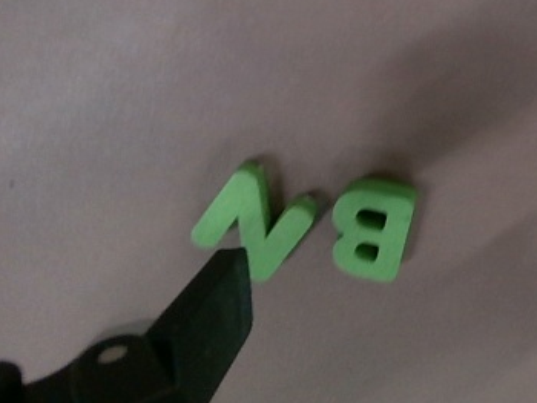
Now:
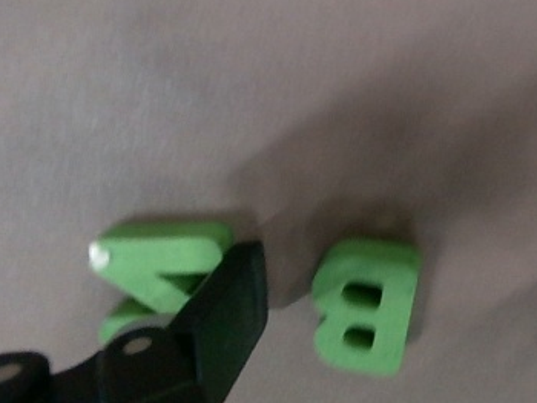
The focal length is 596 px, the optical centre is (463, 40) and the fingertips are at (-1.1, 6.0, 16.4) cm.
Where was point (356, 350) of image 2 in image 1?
[364, 260]
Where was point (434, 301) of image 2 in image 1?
[427, 226]
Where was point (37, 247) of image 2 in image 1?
[126, 172]
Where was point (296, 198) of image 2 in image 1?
[326, 144]
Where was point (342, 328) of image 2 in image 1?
[355, 244]
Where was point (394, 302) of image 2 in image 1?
[395, 226]
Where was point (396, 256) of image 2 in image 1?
[398, 193]
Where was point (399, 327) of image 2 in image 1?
[398, 245]
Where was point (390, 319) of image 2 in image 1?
[391, 239]
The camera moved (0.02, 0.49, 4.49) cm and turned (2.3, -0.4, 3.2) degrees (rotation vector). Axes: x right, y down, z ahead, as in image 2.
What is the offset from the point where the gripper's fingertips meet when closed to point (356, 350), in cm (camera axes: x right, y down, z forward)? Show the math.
In image 1: (364, 260)
Lens distortion: small
With the camera's turn undone = (364, 260) rotated by (-2.3, 0.4, -3.2) degrees = (380, 293)
Parallax in y = 293 - 350 = -57 px
Pixels from centre = 293 - 40 = 253 px
Depth = (focal length * move down - pixels from centre * move ahead) / parallax = (596 * 0.49 - 253 * 4.49) / (-57) = (292.04 - 1135.97) / (-57) = -843.93 / (-57) = 14.8 cm
Right of the camera = (x - centre x) * depth / focal length = (356 - 463) * 14.8 / 596 = -2.7 cm
Down from the camera = (y - centre y) * depth / focal length = (350 - 40) * 14.8 / 596 = 7.7 cm
Offset = (right, down, depth) - fingertips = (-2.7, 7.7, 14.8) - (-1.1, 6.0, 16.4) = (-1.6, 1.7, -1.6) cm
Between the fingers? maybe
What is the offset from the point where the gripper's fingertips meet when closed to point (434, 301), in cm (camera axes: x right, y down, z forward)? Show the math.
In image 1: (427, 226)
Lens distortion: small
With the camera's turn undone = (427, 226) rotated by (-2.3, 0.4, -3.2) degrees = (442, 254)
Parallax in y = 254 - 301 = -47 px
Pixels from centre = 254 - 40 = 214 px
Depth = (focal length * move down - pixels from centre * move ahead) / parallax = (596 * 0.49 - 214 * 4.49) / (-47) = (292.04 - 960.86) / (-47) = -668.82 / (-47) = 14.2 cm
Right of the camera = (x - centre x) * depth / focal length = (434 - 463) * 14.2 / 596 = -0.7 cm
Down from the camera = (y - centre y) * depth / focal length = (301 - 40) * 14.2 / 596 = 6.2 cm
Offset = (right, down, depth) - fingertips = (-0.7, 6.2, 14.2) - (-1.1, 6.0, 16.4) = (0.4, 0.2, -2.2) cm
Between the fingers? yes
